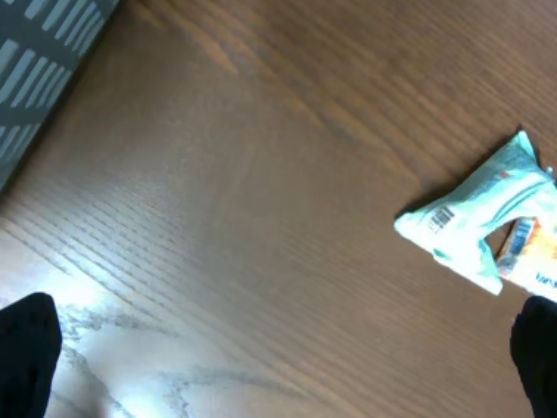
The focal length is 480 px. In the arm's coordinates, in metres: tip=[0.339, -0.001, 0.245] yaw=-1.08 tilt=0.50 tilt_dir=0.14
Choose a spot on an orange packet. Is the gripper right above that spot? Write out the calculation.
Orange packet: at (543, 250)
Spot straight below the gripper: (215, 203)
Offset right in the image ≈ 0.242 m
Offset up in the image ≈ -0.033 m
Image right, in the arm's axes = (cos(yaw), sin(yaw)) = (cos(-1.08), sin(-1.08)) = (0.471, -0.882)
Image up, in the arm's axes = (-sin(yaw), cos(yaw)) = (0.882, 0.471)
Move = offset right · image right + offset up · image up = 0.242 · (0.471, -0.882) + (-0.033) · (0.882, 0.471) = (0.085, -0.229) m
Goal = tip + move = (0.339, -0.001) + (0.085, -0.229) = (0.424, -0.230) m
Length of the move = √(0.085² + (-0.229)²) = 0.244 m
Lined up (within 0.02 m)? 0.244 ≥ 0.02, so no
